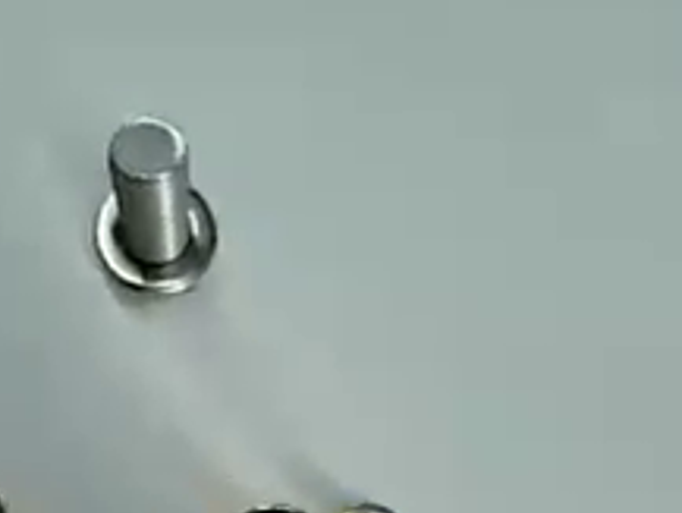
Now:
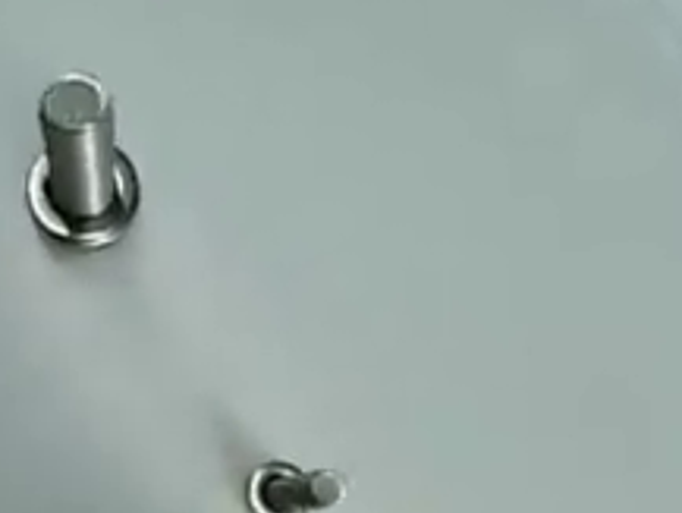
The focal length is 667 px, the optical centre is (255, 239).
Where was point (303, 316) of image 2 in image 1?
[389, 354]
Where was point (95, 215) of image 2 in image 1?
[170, 261]
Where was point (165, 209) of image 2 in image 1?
[238, 246]
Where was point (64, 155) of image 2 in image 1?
[137, 203]
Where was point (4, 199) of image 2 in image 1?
[70, 247]
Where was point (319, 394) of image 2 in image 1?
[409, 435]
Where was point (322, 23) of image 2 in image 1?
[387, 38]
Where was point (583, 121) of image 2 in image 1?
[656, 125]
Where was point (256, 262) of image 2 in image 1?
[338, 300]
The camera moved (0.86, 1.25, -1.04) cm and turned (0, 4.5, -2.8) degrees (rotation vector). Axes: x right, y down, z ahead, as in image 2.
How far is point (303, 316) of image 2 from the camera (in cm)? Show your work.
In image 1: (389, 354)
Lens distortion: small
Corrected for the turn = (389, 354) rotated by (0, -4.5, 2.8) degrees = (330, 358)
Disparity in y = 358 - 316 = 42 px
Pixels from centre = 358 - 239 = 119 px
Depth = (focal length * move down - pixels from centre * move ahead) / disparity = (667 * 1.25 - 119 * (-1.04)) / 42 = (833.75 - (-123.76)) / 42 = 957.51 / 42 = 22.8 cm
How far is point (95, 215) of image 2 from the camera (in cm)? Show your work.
In image 1: (170, 261)
Lens distortion: small
Corrected for the turn = (170, 261) rotated by (0, -4.5, 2.8) degrees = (115, 256)
Disparity in y = 256 - 215 = 41 px
Pixels from centre = 256 - 239 = 17 px
Depth = (focal length * move down - pixels from centre * move ahead) / disparity = (667 * 1.25 - 17 * (-1.04)) / 41 = (833.75 - (-17.68)) / 41 = 851.43 / 41 = 20.8 cm
